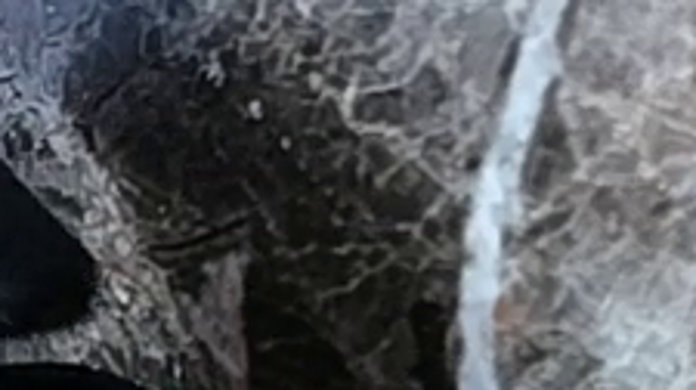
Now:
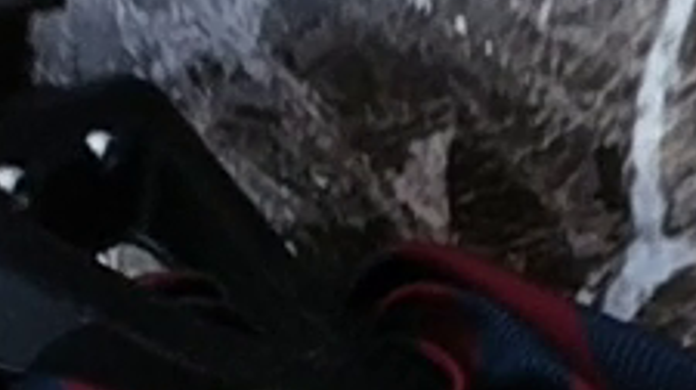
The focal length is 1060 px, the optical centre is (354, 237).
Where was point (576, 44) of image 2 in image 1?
[388, 148]
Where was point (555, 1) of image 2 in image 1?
[362, 81]
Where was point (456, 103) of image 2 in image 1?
[251, 216]
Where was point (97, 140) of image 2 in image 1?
moved
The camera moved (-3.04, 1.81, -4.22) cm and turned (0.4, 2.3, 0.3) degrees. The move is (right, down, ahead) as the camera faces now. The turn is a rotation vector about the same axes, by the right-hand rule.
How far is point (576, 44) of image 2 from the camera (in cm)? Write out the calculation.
Match in image 1: (388, 148)
Lens distortion: small
Without the rotation = (388, 148) rotated by (-0.4, -2.3, -0.3) degrees = (345, 155)
Parallax in x = 345 − 576 = -231 px
Pixels from centre = 345 − 354 = -9 px
Depth = (focal length × move right − pixels from centre × move ahead) / parallax = (1060 × (-3.04) − (-9) × (-4.22)) / (-231) = (-3222.4 − 37.98) / (-231) = -3260.38 / (-231) = 14.1 cm
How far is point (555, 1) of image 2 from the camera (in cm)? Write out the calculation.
Match in image 1: (362, 81)
Lens distortion: small
Without the rotation = (362, 81) rotated by (-0.4, -2.3, -0.3) degrees = (319, 89)
Parallax in x = 319 − 555 = -236 px
Pixels from centre = 319 − 354 = -35 px
Depth = (focal length × move right − pixels from centre × move ahead) / parallax = (1060 × (-3.04) − (-35) × (-4.22)) / (-236) = (-3222.4 − 147.7) / (-236) = -3370.1 / (-236) = 14.3 cm
